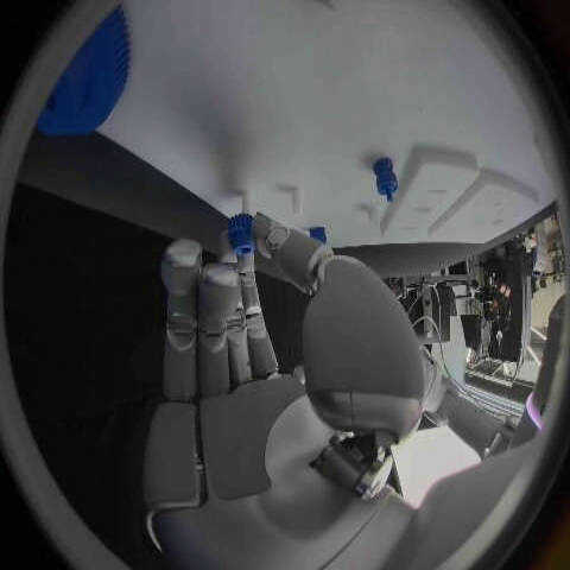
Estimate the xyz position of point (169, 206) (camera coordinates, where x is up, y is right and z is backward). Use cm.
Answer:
(6.3, -11.3, -13.3)

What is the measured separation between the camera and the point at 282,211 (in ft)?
0.477

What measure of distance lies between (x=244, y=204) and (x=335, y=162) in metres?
0.071

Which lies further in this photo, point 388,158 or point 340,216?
point 340,216

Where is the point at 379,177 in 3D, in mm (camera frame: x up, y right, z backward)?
(52, 60, -79)

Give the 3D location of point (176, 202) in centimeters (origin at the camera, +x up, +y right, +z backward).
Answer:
(6.4, -10.2, -13.0)

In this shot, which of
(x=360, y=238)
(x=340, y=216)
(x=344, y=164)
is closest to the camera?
(x=344, y=164)

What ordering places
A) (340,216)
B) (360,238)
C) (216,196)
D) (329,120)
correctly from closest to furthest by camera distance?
1. (329,120)
2. (216,196)
3. (340,216)
4. (360,238)

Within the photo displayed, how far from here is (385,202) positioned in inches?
4.60

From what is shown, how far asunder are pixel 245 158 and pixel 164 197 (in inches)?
3.69

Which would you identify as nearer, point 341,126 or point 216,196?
point 341,126

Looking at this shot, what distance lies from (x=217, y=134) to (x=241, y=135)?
0.013m

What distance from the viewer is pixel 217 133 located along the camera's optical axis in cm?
6.6

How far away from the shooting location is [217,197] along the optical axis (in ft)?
0.398

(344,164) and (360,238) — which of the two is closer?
(344,164)

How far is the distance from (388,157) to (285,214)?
0.323 ft

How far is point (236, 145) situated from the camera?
2.96 inches

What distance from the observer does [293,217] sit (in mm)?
156

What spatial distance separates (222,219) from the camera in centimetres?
17.2

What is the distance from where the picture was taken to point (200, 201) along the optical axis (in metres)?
0.135

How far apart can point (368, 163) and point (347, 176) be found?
0.017 meters

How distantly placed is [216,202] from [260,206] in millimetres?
39

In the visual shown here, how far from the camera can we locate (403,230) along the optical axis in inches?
6.11
